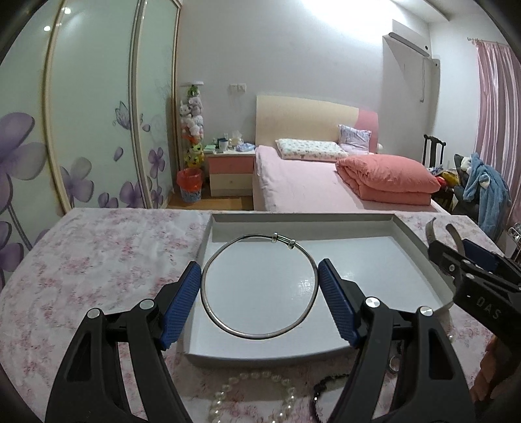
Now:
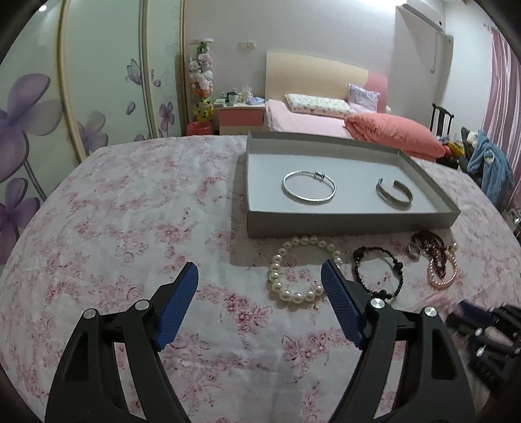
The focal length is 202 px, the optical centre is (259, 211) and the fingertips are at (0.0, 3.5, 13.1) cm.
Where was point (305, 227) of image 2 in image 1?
[254, 364]
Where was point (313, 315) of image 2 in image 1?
out of view
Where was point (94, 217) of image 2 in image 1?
[57, 303]
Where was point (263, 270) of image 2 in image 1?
[205, 404]
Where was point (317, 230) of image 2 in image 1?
[273, 363]
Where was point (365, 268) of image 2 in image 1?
[327, 400]
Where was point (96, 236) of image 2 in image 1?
[58, 326]
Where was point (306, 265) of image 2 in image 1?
[254, 401]
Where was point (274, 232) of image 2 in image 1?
[219, 366]
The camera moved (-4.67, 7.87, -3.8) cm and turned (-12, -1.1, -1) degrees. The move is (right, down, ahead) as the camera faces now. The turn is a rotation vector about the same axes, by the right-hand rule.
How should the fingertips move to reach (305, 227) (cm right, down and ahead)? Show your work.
Same point in image 1: (254, 364)
Lens distortion: too large to triangulate
Depth by eye ~ 18.7 cm
Right of the camera = (x - centre x) * depth / focal length = (305 - 259) * 18.7 / 202 = 4.3 cm
Down from the camera = (y - centre y) * depth / focal length = (227 - 211) * 18.7 / 202 = 1.5 cm
From the fingertips = (right, down, depth) - fingertips = (4.3, 1.5, 18.7) - (0.0, 3.5, 13.1) = (4.3, -2.0, 5.6) cm
Between the fingers? no
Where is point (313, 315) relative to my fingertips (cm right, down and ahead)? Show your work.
Same point in image 1: out of view, so can't triangulate
Depth by eye ~ 13.9 cm
Right of the camera ~ 4.2 cm
Down from the camera ~ 8.1 cm
From the fingertips = (right, down, depth) - fingertips = (4.2, 8.1, 13.9) - (0.0, 3.5, 13.1) = (4.2, 4.6, 0.8) cm
Between the fingers? no
